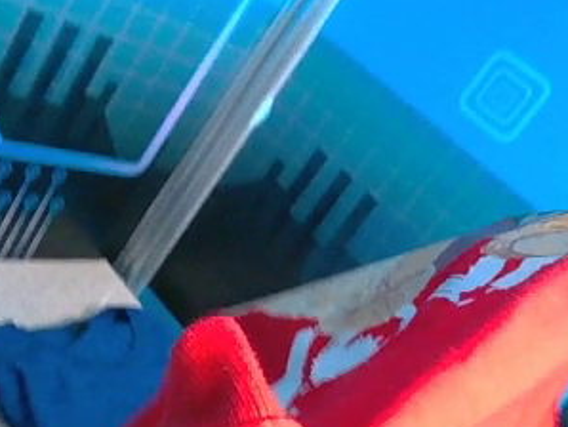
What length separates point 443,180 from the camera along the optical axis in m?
0.809

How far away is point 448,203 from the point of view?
804 millimetres

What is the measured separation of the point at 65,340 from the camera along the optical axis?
0.759 metres

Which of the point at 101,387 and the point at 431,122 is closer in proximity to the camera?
the point at 101,387

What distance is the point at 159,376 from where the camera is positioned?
2.600 feet

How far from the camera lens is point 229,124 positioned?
3.085ft

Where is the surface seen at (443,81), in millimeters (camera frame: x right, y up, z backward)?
(172, 142, -812)

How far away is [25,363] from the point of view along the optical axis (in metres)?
0.667

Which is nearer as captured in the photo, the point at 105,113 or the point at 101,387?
the point at 101,387

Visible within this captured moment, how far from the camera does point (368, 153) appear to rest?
85.8 cm

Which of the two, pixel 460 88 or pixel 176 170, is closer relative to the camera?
pixel 460 88

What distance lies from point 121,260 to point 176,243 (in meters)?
0.079

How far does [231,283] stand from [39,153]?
0.295 meters

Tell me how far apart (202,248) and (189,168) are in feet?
0.349

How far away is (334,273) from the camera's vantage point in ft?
2.865

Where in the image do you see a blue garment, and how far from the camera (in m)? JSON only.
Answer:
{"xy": [60, 372], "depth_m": 0.695}

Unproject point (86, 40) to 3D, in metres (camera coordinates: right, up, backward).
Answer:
(-0.194, 0.168, -0.735)

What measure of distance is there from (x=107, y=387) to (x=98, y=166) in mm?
269
